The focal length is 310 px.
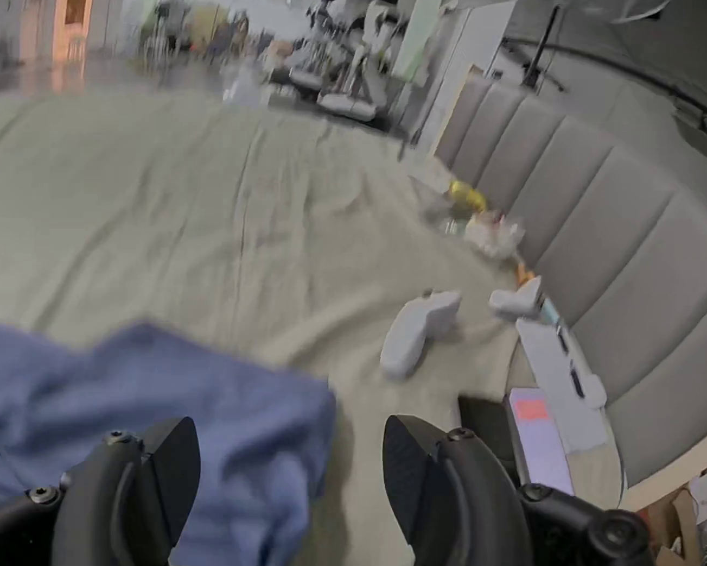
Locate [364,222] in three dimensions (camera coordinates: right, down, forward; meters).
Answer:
(0.018, -0.093, 0.479)

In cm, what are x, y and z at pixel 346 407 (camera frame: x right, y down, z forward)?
(-0.3, 10.4, 24.6)

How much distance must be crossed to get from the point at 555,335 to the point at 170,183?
0.65 metres

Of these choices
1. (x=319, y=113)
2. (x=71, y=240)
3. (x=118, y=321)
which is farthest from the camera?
(x=319, y=113)

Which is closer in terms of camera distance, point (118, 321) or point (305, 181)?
point (118, 321)

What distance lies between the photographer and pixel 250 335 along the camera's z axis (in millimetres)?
259

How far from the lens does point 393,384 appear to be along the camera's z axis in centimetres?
28.3

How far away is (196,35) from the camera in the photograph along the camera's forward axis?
4.24 metres

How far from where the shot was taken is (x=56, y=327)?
0.17 meters

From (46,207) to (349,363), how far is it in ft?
1.37

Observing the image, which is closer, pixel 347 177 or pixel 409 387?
pixel 409 387

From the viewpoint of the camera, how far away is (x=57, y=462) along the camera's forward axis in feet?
0.36

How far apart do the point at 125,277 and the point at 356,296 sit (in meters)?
0.25

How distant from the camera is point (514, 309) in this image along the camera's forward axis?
0.45 m

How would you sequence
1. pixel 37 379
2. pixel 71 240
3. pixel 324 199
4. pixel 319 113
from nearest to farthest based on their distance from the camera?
pixel 37 379 < pixel 71 240 < pixel 324 199 < pixel 319 113

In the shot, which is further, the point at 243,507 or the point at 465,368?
the point at 465,368

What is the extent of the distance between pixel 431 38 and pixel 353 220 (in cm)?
400.6

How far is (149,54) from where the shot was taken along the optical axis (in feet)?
10.82

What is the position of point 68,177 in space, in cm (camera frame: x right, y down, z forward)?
(-40.8, -16.3, 29.9)

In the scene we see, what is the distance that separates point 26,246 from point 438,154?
1133mm

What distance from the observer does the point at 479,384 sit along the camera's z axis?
324 mm

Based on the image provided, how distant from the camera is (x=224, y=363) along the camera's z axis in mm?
221

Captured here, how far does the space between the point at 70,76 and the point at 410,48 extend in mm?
4799
